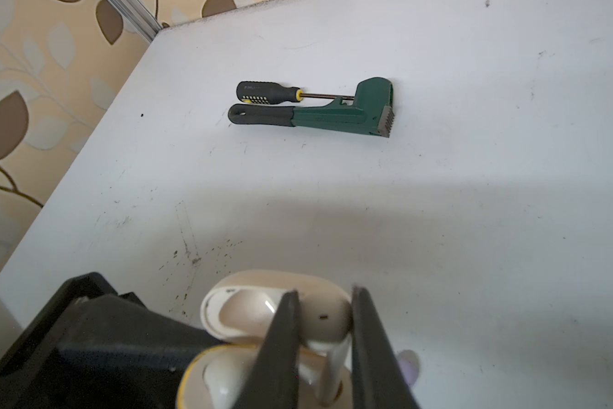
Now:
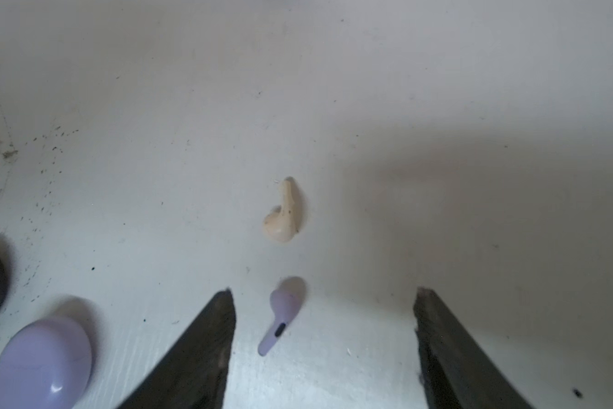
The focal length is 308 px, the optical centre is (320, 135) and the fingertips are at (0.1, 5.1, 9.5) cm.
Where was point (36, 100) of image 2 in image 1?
[214, 222]
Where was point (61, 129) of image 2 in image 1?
[230, 241]
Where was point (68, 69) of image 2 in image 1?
[235, 200]
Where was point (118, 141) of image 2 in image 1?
[269, 248]
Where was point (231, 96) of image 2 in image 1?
[346, 212]
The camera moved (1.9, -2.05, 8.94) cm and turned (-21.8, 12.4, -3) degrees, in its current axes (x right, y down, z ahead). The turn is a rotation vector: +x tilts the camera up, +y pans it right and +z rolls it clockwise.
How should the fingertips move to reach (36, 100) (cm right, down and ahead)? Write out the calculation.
Match in image 1: (214, 222)
Lens distortion: small
Without the rotation = (214, 222) rotated by (21.8, -12.4, 3) degrees = (135, 97)
Disparity in x = 135 − 36 = 99 px
Pixels from centre = 135 − 320 = -185 px
Depth = (focal length × move right − pixels from centre × move ahead) / disparity = (308 × 1.9 − (-185) × 8.94) / 99 = (585.2 − (-1653.9)) / 99 = 2239.1 / 99 = 22.6 cm
Right of the camera ≈ -20.9 cm
Down from the camera ≈ -2.4 cm
Offset = (right, down, depth) − fingertips = (-20.9, -2.4, 22.6) − (0.1, 5.1, 9.5) = (-21.0, -7.5, 13.1) cm
Would closing now pinch that exact spot? no
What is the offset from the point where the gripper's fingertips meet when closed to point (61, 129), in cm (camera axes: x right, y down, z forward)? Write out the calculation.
Match in image 1: (230, 241)
Lens distortion: small
Without the rotation = (230, 241) rotated by (21.8, -12.4, 3) degrees = (156, 117)
Disparity in x = 156 − 61 = 95 px
Pixels from centre = 156 − 320 = -164 px
Depth = (focal length × move right − pixels from centre × move ahead) / disparity = (308 × 1.9 − (-164) × 8.94) / 95 = (585.2 − (-1466.16)) / 95 = 2051.36 / 95 = 21.6 cm
Right of the camera ≈ -18.3 cm
Down from the camera ≈ -0.4 cm
Offset = (right, down, depth) − fingertips = (-18.3, -0.4, 21.6) − (0.1, 5.1, 9.5) = (-18.4, -5.5, 12.1) cm
Would closing now pinch that exact spot? no
